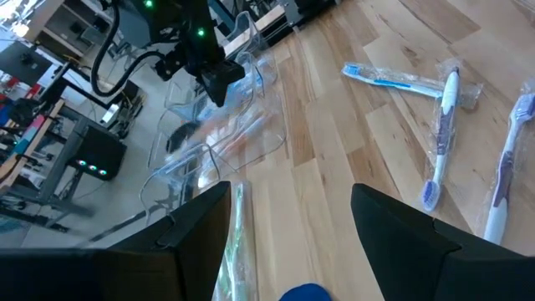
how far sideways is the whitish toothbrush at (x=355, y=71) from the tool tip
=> Right by 13.2 cm
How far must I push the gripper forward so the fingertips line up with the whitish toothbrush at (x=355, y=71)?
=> 37.2 cm
